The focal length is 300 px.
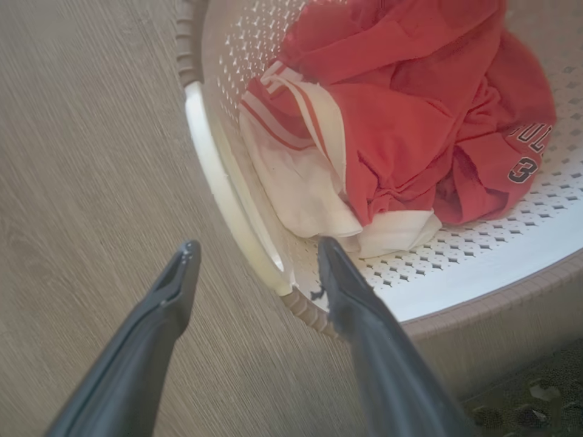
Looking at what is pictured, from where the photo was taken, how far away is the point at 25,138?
0.27 m

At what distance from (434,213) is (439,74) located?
0.11 m

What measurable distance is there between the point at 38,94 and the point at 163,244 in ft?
0.64

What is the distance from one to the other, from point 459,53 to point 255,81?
154mm

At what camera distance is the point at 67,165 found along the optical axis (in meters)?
0.28

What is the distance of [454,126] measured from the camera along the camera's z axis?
238 millimetres

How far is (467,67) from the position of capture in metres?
0.23

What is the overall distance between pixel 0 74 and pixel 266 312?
367mm

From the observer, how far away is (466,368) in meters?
0.36

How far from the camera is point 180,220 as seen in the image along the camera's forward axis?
12.01 inches

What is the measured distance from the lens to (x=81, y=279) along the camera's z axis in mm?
303

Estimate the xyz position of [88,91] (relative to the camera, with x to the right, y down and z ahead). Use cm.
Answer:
(-20.1, -12.7, 27.3)

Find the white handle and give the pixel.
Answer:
(221, 181)

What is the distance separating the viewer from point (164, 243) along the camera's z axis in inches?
12.07

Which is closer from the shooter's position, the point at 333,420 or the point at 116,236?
the point at 116,236

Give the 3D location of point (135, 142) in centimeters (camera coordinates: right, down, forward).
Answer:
(-15.8, -7.7, 28.6)

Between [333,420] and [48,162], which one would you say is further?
[333,420]

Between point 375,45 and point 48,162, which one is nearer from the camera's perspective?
point 375,45
